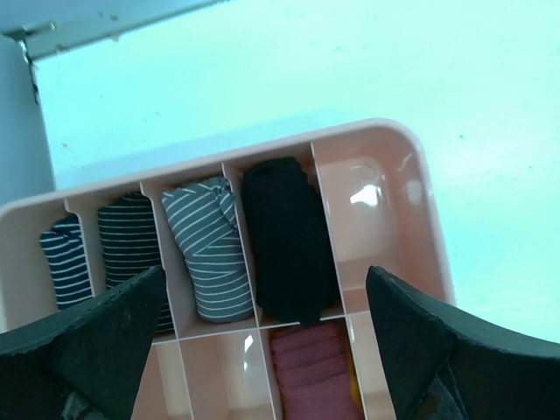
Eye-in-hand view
In terms of distance from the camera, does the point at x=65, y=229 exceed the point at x=66, y=173? (yes/no)
Answer: no
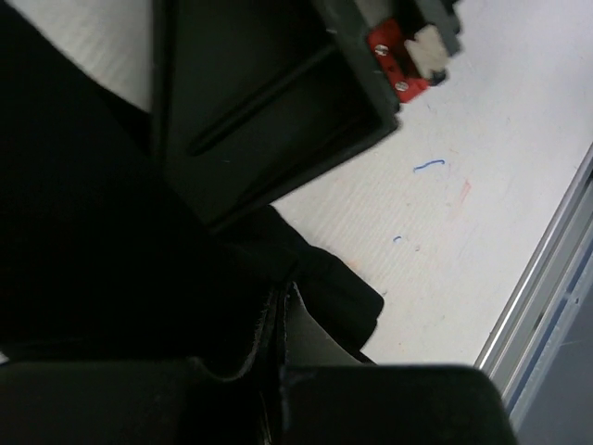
In terms of distance from the camera, does the point at x=549, y=371 exceed the point at x=500, y=55? (yes/no)
Answer: yes
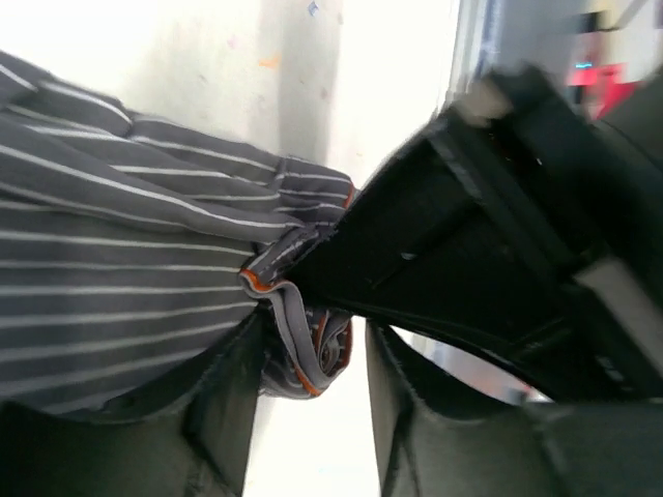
In terms of distance from the camera, does the point at x=350, y=468 exceed the point at x=505, y=363? (yes/no)
Answer: yes
